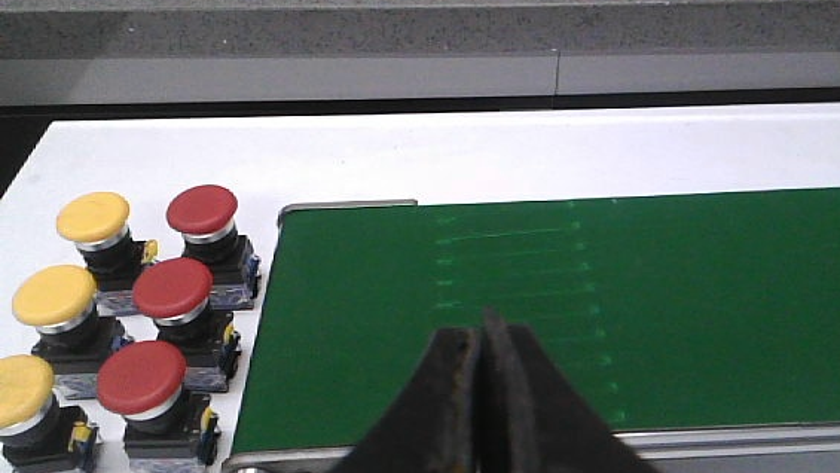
I need the width of the red button at (202, 208). -> Around 0.038 m.
Estimate how far the yellow button at (94, 216) lies from the green conveyor belt at (784, 305) in the physical scene. -> Around 0.370 m.
Where along the depth axis is the red button at (202, 208), counting from the camera? -> Around 0.412 m.
How far back from the lens is the green conveyor belt? -> Around 0.360 m.
